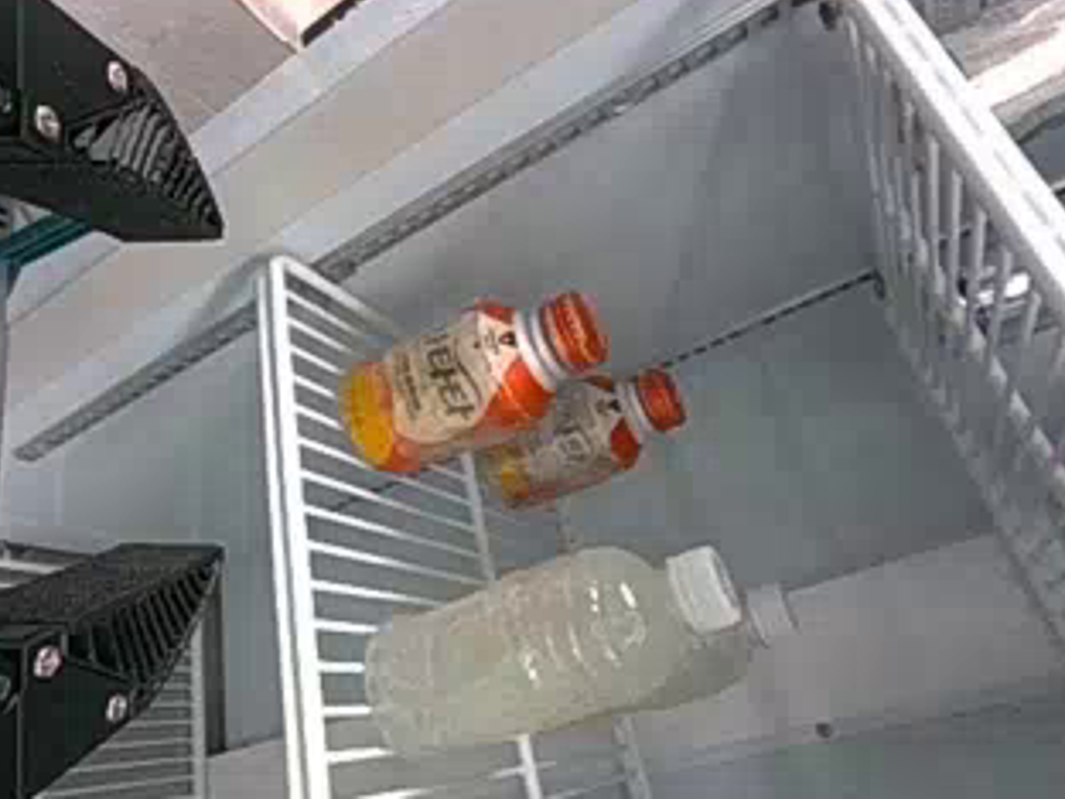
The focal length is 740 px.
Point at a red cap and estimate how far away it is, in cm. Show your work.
Pixel: (568, 312)
Edges: (560, 295), (589, 368)
Apparent size = √((589 − 560)² + (368 − 295)²) = 79 px
Real size ≈ 3.7 cm
Distance from the camera = focal length × real size ÷ apparent size = 740 × 3.7 ÷ 79 = 34.7 cm
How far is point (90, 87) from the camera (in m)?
0.14
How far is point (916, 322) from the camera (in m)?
0.45
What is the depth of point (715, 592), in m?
0.27
